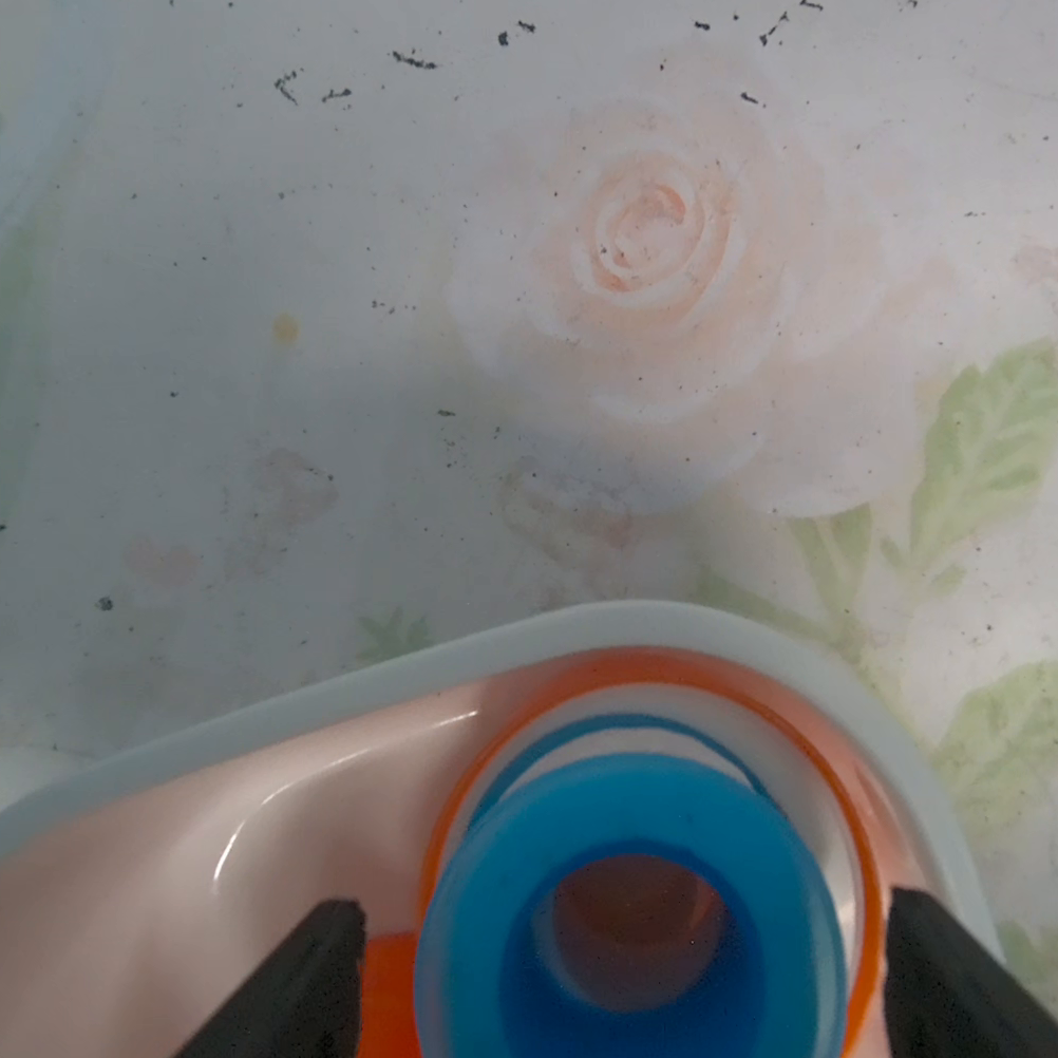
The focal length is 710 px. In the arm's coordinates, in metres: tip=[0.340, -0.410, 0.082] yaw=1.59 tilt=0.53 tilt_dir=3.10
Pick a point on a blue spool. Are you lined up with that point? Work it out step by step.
Blue spool: pixel (618, 803)
Going straight down, the gripper lands at: (610, 759)
Offset right in the picture ≈ 0.000 m
Offset up in the picture ≈ 0.011 m (measured in the arm's xy plane; from this camera angle, the point appears below the landing spot)
Picture right, in the arm's axes = (cos(yaw), sin(yaw)) = (cos(1.59), sin(1.59)) = (-0.019, 1.000)
Picture up, in the arm's axes = (-sin(yaw), cos(yaw)) = (-1.000, -0.019)
Move = offset right × picture right + offset up × picture up = 0.000 × (-0.019, 1.000) + 0.011 × (-1.000, -0.019) = (-0.011, 0.000) m
Goal = tip + move = (0.340, -0.410) + (-0.011, 0.000) = (0.329, -0.410) m
Length of the move = √((-0.011)² + 0.000²) = 0.011 m
Lined up (within 0.02 m)? 0.011 < 0.02, so yes
